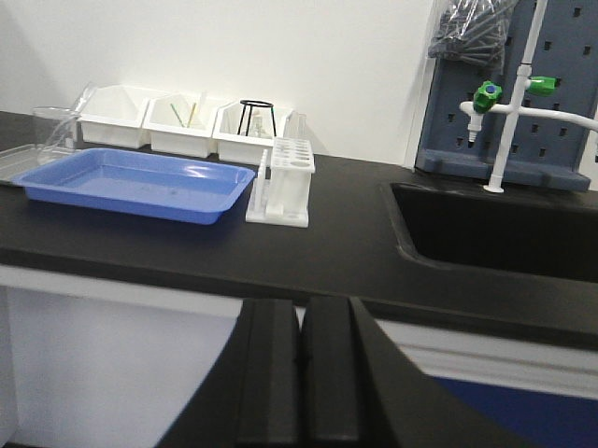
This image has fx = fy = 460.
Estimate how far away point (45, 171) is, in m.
0.75
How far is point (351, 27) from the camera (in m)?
1.15
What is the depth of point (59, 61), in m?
1.24
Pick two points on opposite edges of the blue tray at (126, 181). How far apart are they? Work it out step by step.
True size ≈ 32.9 cm
Endpoints: (35, 168), (237, 197)
Size in pixels = √((237 - 35)² + (197 - 168)²) = 204 px
